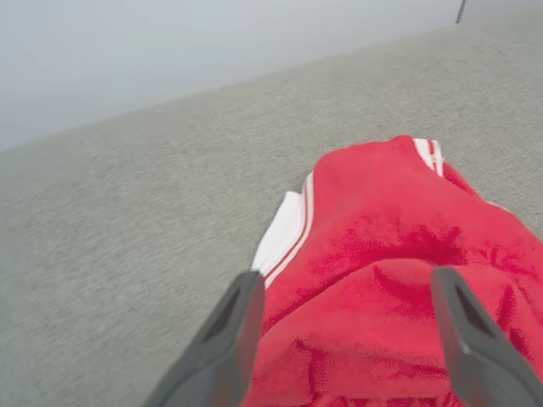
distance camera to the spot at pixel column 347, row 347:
0.18 metres.
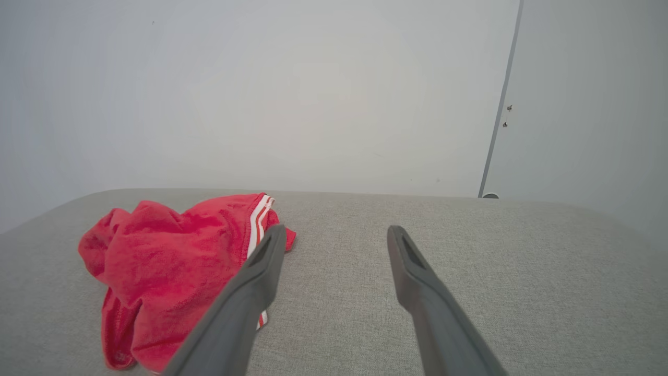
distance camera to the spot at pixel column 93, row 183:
0.79 metres.
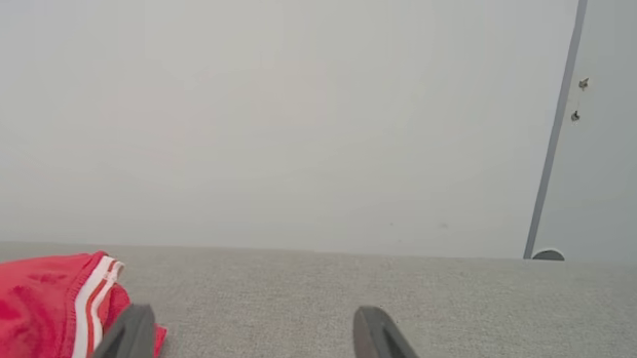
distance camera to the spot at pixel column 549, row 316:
0.37 metres.
